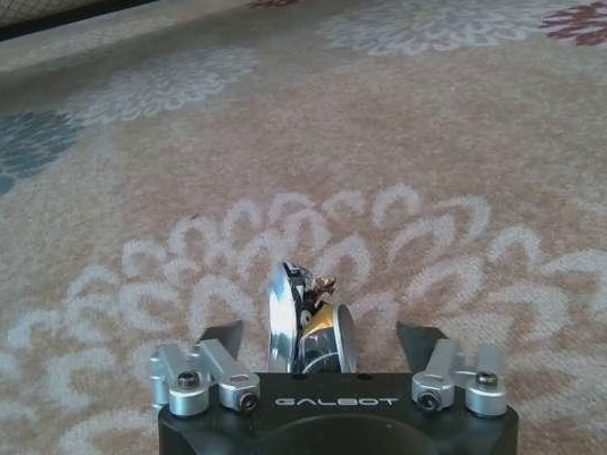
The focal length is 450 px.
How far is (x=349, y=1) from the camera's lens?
950 mm

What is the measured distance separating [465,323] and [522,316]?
0.101 ft

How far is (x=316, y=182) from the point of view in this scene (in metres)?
0.391

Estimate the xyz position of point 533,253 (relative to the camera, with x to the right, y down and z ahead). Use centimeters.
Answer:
(14.4, 1.6, 27.7)

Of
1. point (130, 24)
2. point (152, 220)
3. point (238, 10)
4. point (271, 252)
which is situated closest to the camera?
point (271, 252)

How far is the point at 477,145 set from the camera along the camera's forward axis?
1.286ft

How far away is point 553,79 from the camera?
47.0 centimetres

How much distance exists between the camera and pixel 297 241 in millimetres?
330

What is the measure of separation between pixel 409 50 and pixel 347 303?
478 millimetres

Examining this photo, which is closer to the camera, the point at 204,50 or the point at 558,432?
the point at 558,432

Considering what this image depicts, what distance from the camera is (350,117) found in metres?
0.485

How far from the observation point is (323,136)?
18.07 inches

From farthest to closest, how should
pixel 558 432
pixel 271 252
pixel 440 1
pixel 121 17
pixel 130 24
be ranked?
1. pixel 121 17
2. pixel 130 24
3. pixel 440 1
4. pixel 271 252
5. pixel 558 432

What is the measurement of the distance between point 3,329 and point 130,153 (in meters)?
0.261

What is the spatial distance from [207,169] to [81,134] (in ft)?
0.861

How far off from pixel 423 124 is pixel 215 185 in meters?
0.213

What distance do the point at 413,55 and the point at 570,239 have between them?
41.2 cm

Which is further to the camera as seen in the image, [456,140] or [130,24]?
[130,24]

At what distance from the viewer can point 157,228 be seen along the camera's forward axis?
37.6 centimetres

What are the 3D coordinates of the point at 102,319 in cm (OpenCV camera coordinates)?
(-13.6, 6.2, 29.8)

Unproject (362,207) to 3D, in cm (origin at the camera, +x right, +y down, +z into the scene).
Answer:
(4.6, -1.6, 34.9)

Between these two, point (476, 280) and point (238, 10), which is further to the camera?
point (238, 10)

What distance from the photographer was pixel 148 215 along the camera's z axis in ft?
1.301
